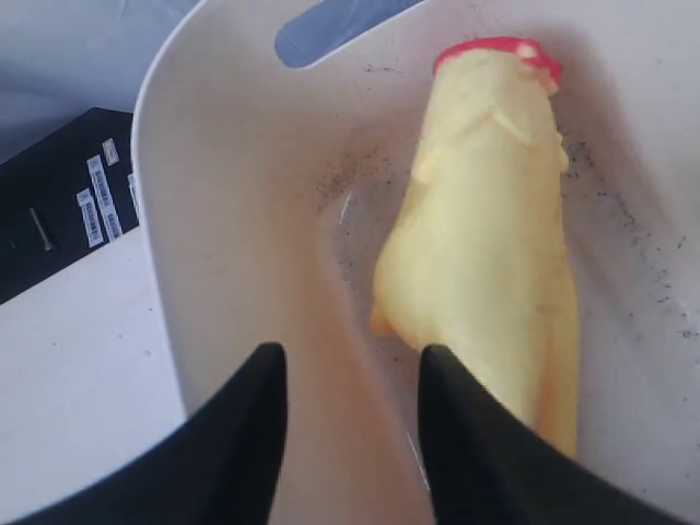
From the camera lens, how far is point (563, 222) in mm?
265

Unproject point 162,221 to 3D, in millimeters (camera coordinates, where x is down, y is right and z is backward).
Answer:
(-5, -57, -166)

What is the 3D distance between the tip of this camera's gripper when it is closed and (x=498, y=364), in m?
0.075

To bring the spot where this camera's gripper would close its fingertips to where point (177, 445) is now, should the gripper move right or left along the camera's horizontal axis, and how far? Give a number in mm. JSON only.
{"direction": "left", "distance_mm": 26}

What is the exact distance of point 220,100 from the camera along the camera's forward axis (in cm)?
20.0

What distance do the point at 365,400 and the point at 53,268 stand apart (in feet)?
1.672

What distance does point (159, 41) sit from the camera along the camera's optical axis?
1.426ft

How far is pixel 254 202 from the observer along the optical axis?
0.217m

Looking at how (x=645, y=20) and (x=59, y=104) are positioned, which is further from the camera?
(x=59, y=104)

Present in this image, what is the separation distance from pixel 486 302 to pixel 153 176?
0.117 meters

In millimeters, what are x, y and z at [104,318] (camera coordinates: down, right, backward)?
(50, -151, -337)

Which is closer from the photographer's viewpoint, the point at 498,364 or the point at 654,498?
the point at 498,364

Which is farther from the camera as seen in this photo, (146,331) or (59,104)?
(59,104)

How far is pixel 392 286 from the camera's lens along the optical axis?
212 mm

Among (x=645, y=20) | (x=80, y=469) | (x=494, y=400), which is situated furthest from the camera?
(x=80, y=469)

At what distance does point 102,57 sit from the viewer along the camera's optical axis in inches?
17.41

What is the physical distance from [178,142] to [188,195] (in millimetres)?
20

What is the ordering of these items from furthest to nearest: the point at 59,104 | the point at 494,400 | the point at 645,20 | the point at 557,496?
the point at 59,104, the point at 645,20, the point at 494,400, the point at 557,496

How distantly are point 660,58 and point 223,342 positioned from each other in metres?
0.169

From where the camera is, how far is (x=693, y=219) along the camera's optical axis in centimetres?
21.0

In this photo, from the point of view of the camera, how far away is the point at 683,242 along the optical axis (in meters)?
0.229

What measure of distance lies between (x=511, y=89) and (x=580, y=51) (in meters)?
0.036

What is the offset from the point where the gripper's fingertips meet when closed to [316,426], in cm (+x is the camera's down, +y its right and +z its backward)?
(3.7, -1.3, -7.7)

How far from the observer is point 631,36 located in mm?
188

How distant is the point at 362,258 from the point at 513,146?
11.3cm

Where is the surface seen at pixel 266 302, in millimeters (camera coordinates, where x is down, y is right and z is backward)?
(24, -30, -199)

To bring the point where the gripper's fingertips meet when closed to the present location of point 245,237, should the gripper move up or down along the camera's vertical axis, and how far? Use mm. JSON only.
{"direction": "up", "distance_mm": 32}
